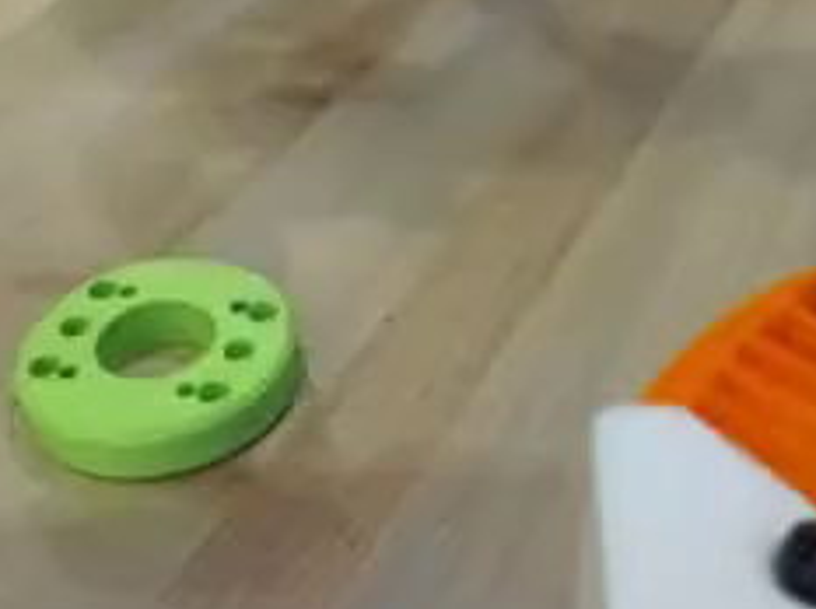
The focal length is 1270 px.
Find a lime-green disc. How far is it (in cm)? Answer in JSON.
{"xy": [162, 369], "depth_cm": 42.1}
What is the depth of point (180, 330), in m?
0.426
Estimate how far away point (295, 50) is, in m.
0.600
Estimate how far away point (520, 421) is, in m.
0.404
